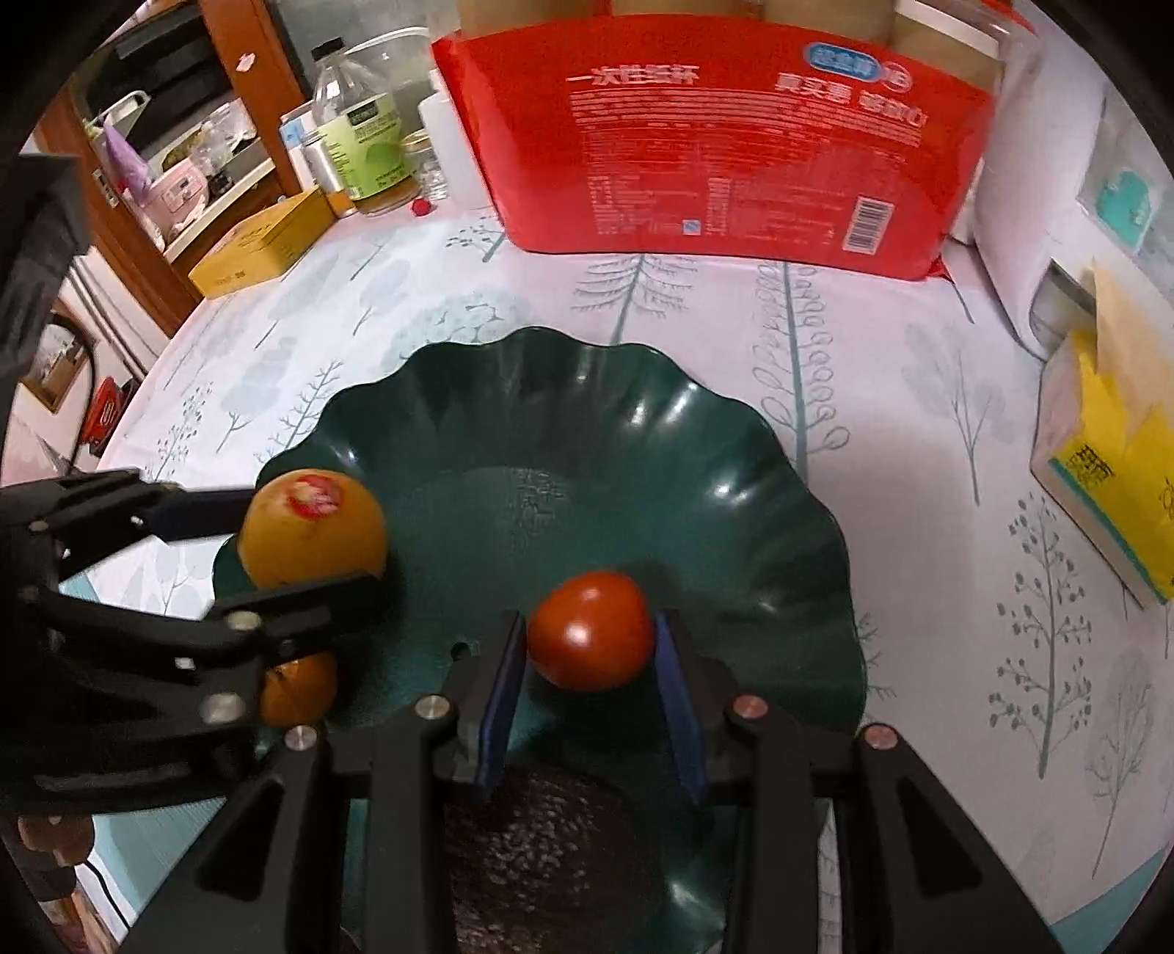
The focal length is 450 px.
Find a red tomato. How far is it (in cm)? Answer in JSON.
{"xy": [591, 640], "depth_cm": 11.1}
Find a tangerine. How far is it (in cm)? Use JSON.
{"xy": [301, 686], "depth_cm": 11.6}
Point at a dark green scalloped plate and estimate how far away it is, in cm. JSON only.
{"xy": [558, 411], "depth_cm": 16.9}
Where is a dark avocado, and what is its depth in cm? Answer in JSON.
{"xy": [543, 844], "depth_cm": 7.0}
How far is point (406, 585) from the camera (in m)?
0.153
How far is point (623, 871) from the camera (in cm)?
6.9
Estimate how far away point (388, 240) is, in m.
0.294
